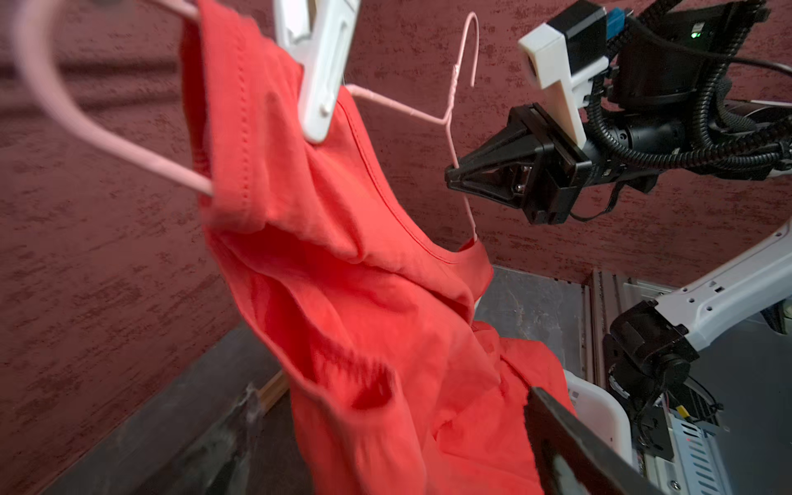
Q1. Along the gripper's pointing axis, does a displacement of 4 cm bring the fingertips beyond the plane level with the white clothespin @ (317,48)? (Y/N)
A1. N.

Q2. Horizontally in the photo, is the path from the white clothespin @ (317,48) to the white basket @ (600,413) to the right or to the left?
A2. Right.

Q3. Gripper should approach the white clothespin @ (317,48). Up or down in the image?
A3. Up.

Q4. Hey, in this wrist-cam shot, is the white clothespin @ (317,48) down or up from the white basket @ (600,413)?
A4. Up.

